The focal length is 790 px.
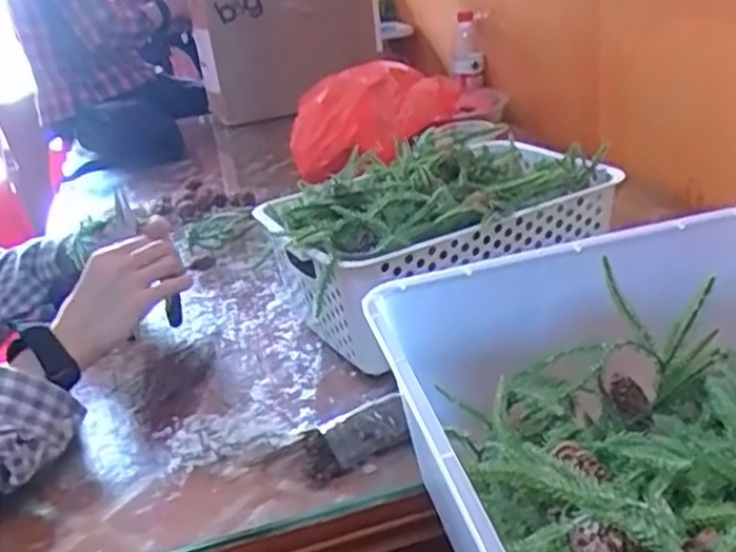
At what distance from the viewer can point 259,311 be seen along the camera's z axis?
848 mm

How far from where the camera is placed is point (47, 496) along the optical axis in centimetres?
60.1

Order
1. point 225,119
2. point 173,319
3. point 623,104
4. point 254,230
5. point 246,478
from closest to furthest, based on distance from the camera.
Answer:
point 246,478 → point 173,319 → point 254,230 → point 623,104 → point 225,119

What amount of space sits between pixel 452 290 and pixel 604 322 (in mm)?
111

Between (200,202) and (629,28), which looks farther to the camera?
(200,202)

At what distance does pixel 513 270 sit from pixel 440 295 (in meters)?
0.051

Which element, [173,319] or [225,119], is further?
[225,119]

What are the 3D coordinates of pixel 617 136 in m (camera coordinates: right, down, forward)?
(0.377, -0.211, 1.189)

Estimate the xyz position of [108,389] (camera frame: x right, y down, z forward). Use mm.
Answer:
(-237, 103, 719)

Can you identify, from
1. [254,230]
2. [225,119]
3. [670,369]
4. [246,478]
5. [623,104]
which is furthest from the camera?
[225,119]

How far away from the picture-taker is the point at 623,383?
0.522m

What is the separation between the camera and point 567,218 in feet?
2.347

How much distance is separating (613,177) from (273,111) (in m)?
1.431

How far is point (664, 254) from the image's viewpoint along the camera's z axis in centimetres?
53.4

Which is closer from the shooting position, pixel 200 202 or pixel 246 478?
pixel 246 478

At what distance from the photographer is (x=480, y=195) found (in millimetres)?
695

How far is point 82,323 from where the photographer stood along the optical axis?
706mm

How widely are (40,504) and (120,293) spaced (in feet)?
0.635

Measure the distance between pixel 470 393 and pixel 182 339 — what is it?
371 millimetres

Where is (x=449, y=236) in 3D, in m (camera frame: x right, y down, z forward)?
(0.067, -0.032, 0.647)

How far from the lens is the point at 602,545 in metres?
0.368

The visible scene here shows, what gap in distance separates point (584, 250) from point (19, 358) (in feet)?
1.499

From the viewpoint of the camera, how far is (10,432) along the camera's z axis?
56.5 cm
